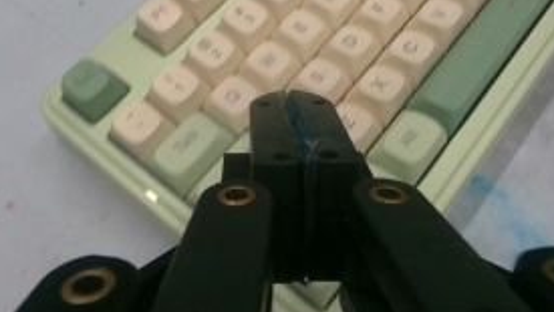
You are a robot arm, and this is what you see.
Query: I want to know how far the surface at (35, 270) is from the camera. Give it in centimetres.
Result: Roughly 16.4 cm
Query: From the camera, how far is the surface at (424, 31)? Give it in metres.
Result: Roughly 0.159 m
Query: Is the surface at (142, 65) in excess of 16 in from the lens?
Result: No
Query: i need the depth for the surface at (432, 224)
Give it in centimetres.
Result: Roughly 7.2 cm
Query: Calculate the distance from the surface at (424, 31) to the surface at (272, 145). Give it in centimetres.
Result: Roughly 9.6 cm
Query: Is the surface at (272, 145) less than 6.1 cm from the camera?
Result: No
